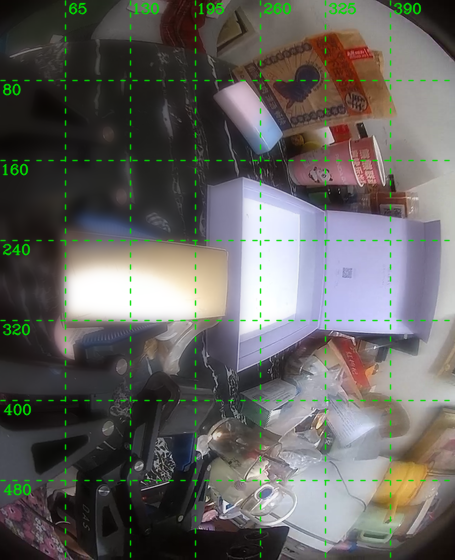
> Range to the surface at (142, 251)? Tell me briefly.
That's 10.3 cm.
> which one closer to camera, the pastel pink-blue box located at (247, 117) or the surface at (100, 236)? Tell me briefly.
Pretty sure it's the surface at (100, 236).
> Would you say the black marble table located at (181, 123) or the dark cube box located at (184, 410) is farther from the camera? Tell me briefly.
It would be the black marble table.
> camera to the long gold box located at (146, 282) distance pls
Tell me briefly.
10.5 cm or so.
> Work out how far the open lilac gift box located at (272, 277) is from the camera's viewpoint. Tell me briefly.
The depth is 34.8 cm.
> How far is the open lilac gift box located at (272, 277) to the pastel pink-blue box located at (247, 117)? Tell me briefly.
roughly 25.5 cm
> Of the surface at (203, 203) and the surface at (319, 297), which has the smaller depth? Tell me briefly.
I'd say the surface at (203, 203).
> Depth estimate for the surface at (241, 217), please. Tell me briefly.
21.3 cm or so.
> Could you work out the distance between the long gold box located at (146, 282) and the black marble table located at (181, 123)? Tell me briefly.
I'd say 22.3 cm.
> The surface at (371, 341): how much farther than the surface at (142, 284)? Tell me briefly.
About 23.3 cm further away.
